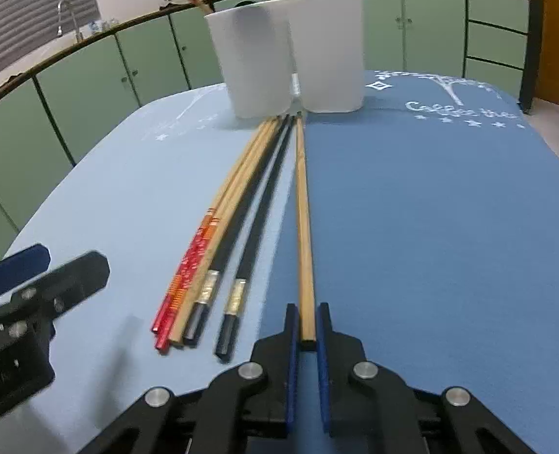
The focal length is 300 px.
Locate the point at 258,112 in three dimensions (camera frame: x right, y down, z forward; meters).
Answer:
(-0.024, -0.122, 0.301)

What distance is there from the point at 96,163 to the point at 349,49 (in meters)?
0.320

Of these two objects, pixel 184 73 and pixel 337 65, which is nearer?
pixel 337 65

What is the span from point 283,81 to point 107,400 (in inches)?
11.72

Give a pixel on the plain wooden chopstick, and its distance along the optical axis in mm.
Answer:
[303, 214], 173 mm

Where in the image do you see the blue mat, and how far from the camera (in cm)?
[452, 239], 14.4 cm

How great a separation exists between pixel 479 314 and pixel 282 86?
0.266 meters

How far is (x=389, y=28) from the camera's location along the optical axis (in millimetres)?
1370

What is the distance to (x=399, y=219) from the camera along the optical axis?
0.162m

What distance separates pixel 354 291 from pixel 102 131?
5.197 ft

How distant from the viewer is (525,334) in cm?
9.5

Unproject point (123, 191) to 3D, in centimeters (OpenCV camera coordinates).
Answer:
(-14.5, -3.3, 25.0)

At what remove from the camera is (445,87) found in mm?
305

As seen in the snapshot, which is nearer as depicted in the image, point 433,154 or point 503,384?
point 503,384

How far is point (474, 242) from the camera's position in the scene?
0.457 feet

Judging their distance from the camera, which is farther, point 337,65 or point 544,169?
point 337,65

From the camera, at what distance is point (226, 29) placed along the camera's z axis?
9.28 inches

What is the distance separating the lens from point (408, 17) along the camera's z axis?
1.262 m

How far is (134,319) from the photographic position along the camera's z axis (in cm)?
14.6
